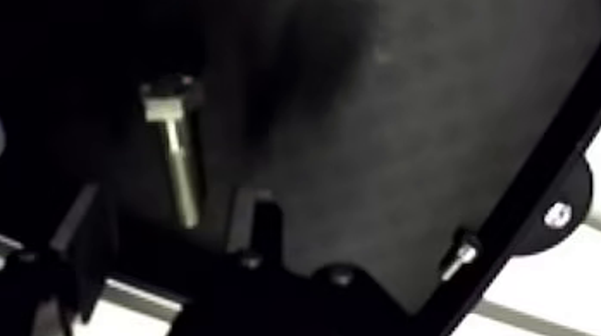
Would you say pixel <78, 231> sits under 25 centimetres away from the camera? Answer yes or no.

Yes

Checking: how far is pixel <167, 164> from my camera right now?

18.4 centimetres

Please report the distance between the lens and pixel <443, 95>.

18.4 centimetres

